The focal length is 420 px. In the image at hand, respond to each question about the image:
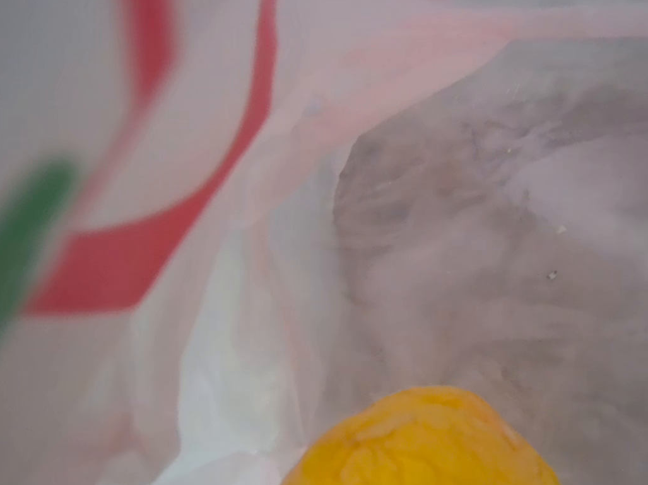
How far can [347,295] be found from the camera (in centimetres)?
18.2

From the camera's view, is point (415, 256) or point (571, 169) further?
point (415, 256)

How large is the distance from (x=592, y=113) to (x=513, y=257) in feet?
0.185

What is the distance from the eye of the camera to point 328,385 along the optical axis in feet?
0.583

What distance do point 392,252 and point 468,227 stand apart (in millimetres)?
34

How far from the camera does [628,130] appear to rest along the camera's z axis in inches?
5.13

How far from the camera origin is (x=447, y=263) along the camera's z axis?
0.159 m

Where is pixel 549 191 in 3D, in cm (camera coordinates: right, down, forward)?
(8.2, -1.8, 14.1)

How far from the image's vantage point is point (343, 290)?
0.184 m

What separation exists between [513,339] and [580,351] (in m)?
0.023

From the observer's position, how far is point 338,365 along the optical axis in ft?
0.581

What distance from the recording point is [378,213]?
0.183 meters

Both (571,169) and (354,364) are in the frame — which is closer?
(571,169)

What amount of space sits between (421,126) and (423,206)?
0.110 ft

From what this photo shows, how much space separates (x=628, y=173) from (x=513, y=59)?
64 millimetres

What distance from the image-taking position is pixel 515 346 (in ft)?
0.446

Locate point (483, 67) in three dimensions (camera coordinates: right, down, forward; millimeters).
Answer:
(66, -67, 169)

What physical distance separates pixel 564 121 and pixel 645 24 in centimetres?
4.1

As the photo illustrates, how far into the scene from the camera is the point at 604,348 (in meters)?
0.119

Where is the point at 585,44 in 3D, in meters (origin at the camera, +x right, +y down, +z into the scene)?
(0.097, -0.069, 0.146)
